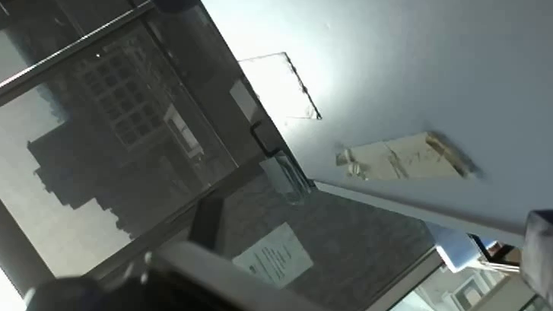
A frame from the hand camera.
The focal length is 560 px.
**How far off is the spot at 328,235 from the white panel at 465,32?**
Roughly 2.3 meters

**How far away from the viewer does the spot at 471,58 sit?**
Roughly 0.2 meters

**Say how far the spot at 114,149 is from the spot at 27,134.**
Roughly 0.5 meters

